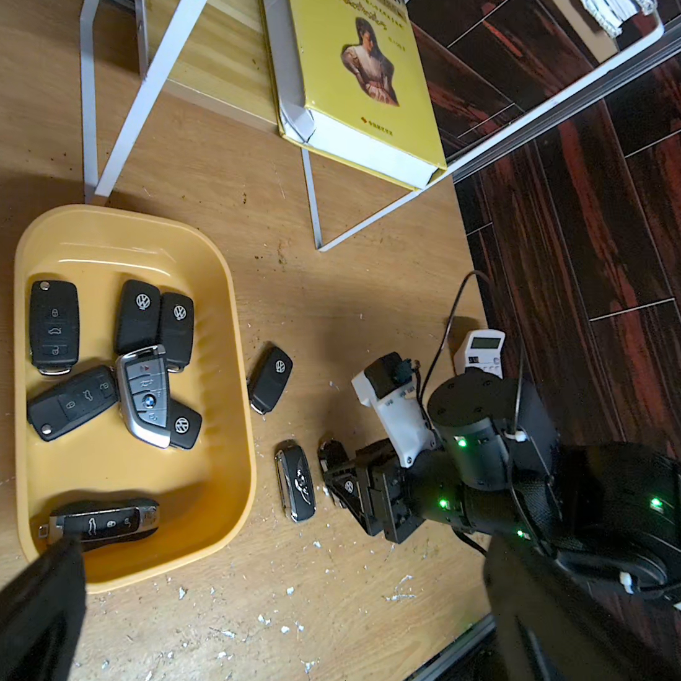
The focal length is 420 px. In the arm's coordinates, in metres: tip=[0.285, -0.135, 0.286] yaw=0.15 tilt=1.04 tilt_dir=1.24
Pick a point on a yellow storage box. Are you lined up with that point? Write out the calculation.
Yellow storage box: pixel (121, 215)
Spot straight below the gripper: (38, 522)
Error right in the picture ≈ 0.005 m
Error up in the picture ≈ 0.210 m
Picture right, in the arm's axes = (cos(yaw), sin(yaw)) = (cos(0.15), sin(0.15)) = (0.989, 0.149)
Picture up, in the arm's axes = (-sin(yaw), cos(yaw)) = (-0.149, 0.989)
Move = error right × picture right + error up × picture up = 0.005 × (0.989, 0.149) + 0.210 × (-0.149, 0.989) = (-0.026, 0.208) m
Target = tip + move = (0.285, -0.135) + (-0.026, 0.208) = (0.259, 0.073) m
Distance to move = √((-0.026)² + 0.208²) = 0.210 m
Lined up (within 0.02 m)? 0.210 ≥ 0.02, so no
